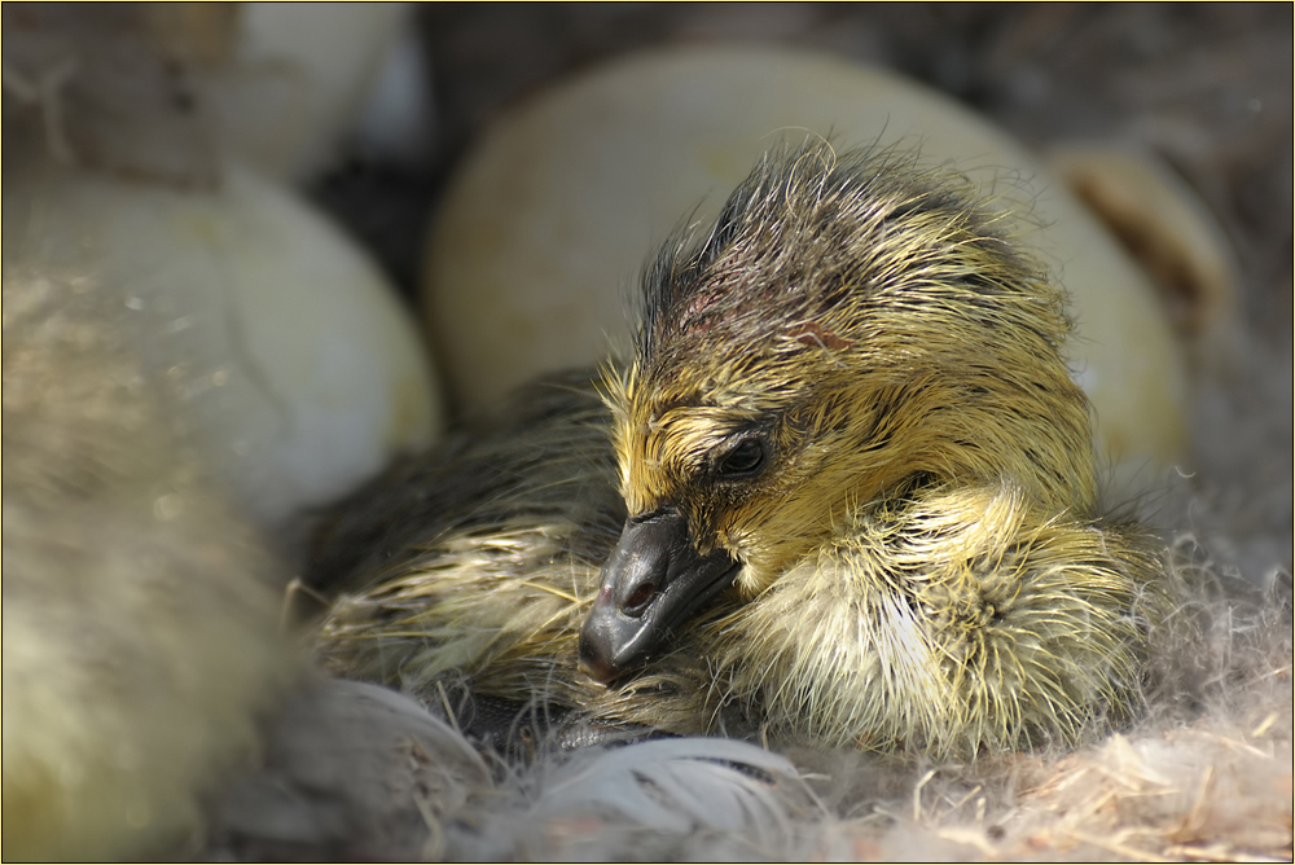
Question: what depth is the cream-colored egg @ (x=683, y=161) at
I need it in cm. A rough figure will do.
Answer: 20 centimeters.

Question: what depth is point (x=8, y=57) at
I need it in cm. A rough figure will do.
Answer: 17 centimeters.

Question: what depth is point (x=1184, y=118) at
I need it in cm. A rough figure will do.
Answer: 26 centimeters.

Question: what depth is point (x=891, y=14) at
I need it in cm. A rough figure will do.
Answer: 26 centimeters.

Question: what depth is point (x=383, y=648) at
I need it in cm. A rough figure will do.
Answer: 16 centimeters.

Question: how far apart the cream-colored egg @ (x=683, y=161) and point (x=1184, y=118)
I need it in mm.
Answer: 96 millimeters.

